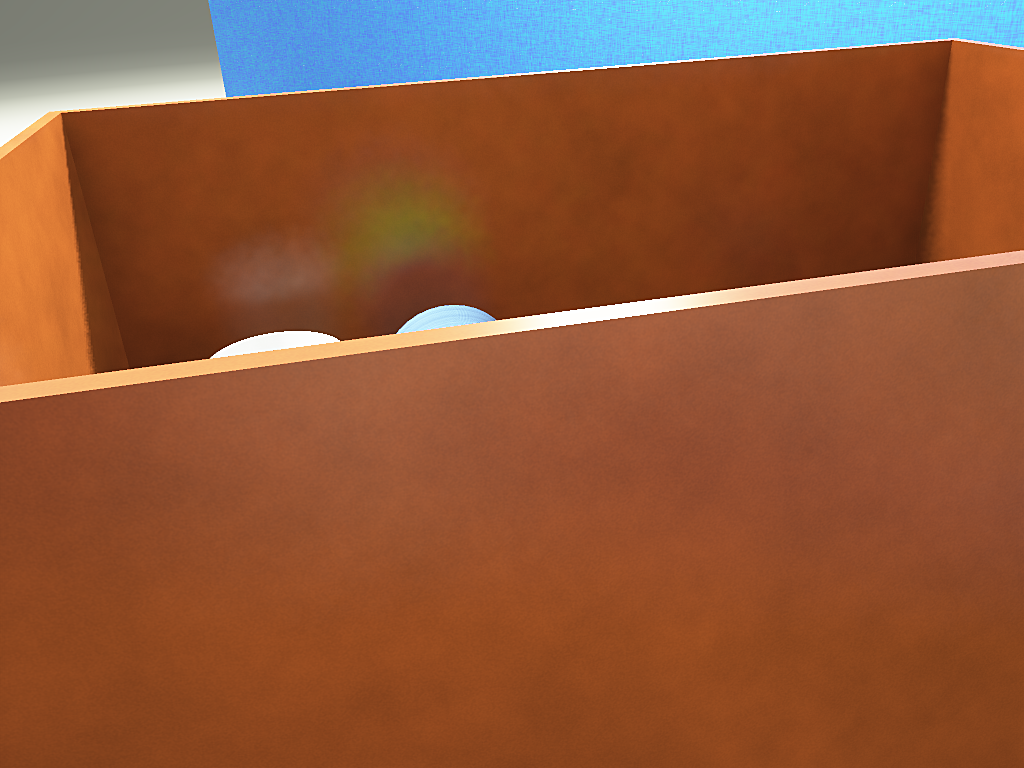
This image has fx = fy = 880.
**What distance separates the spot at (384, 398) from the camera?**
0.201 m.

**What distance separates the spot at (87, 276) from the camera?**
0.516 m.

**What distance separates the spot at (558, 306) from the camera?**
0.637 m.

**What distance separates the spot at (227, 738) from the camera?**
0.234 m.

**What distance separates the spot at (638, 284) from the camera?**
0.645 m.

